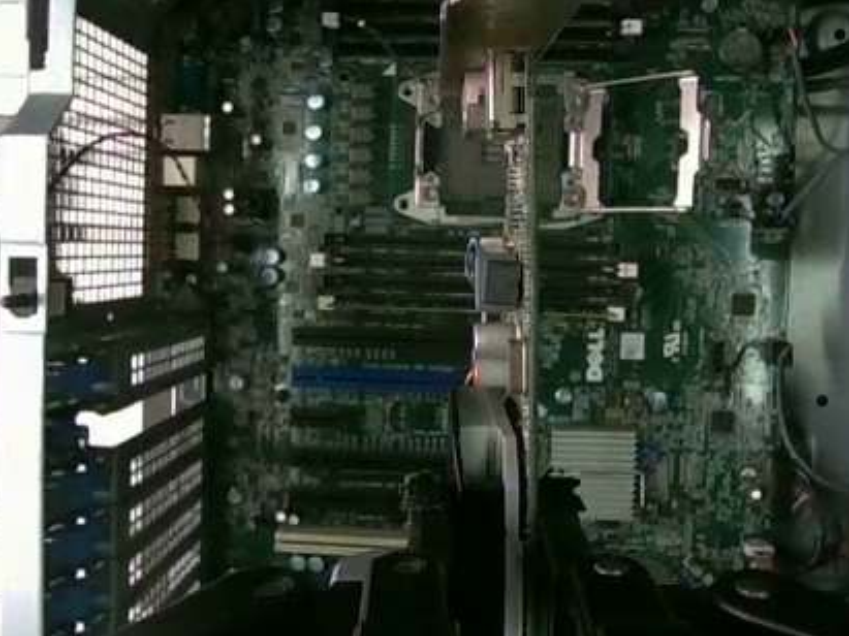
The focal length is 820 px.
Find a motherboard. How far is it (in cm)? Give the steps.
Location: (339, 209)
Edge pixels: (176, 264), (786, 280)
Size in the image = √((786 − 176)² + (280 − 264)²) = 610 px
Physical size ≈ 30.1 cm
Distance = focal length × physical size / size in the image = 820 × 30.1 / 610 = 40.5 cm
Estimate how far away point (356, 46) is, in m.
0.404
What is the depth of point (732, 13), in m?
0.396
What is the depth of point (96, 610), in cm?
30.6
